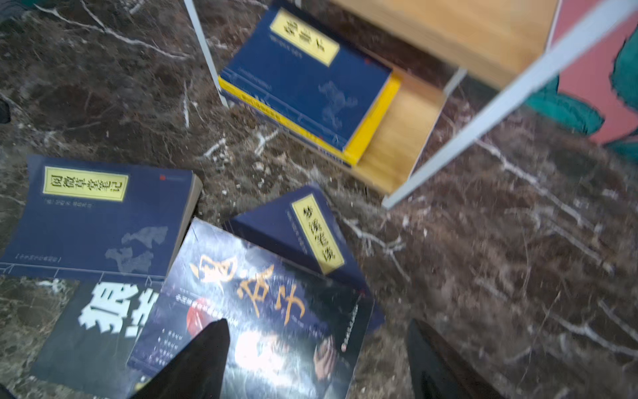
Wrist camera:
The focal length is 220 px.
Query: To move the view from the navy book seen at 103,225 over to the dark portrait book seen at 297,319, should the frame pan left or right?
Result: right
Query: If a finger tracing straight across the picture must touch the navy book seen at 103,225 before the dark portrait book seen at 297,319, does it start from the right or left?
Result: left
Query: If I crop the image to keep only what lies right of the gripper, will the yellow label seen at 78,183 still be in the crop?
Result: no
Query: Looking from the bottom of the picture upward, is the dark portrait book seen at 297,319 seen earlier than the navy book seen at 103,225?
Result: yes
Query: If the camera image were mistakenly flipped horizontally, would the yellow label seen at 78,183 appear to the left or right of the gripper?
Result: right
